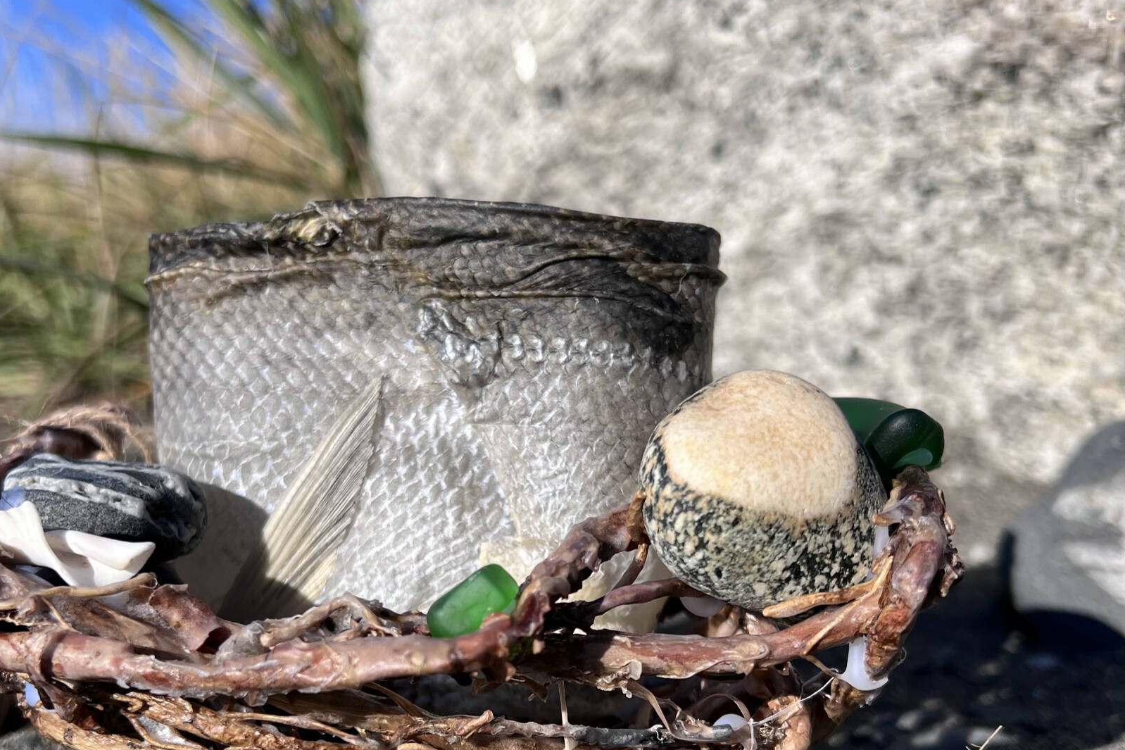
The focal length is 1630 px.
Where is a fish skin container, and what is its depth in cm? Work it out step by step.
Location: (453, 361)
Edges: (153, 372), (706, 361)
Apparent size = √((706 − 153)² + (372 − 361)²) = 553 px
Real size ≈ 10.7 cm
Distance = focal length × real size ÷ apparent size = 1630 × 10.7 ÷ 553 = 31.5 cm
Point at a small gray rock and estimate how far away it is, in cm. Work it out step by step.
Location: (115, 501)
Edges: (6, 478), (204, 521)
Apparent size = √((204 − 6)² + (521 − 478)²) = 203 px
Real size ≈ 3.7 cm
Distance = focal length × real size ÷ apparent size = 1630 × 3.7 ÷ 203 = 29.7 cm
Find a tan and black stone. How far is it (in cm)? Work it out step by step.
Location: (760, 492)
Edges: (659, 423), (869, 565)
Apparent size = √((869 − 659)² + (565 − 423)²) = 254 px
Real size ≈ 4.3 cm
Distance = focal length × real size ÷ apparent size = 1630 × 4.3 ÷ 254 = 27.6 cm
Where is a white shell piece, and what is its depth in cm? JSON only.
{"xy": [58, 546], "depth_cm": 29.4}
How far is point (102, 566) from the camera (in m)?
0.294
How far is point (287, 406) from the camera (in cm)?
31.6
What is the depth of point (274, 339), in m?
0.318
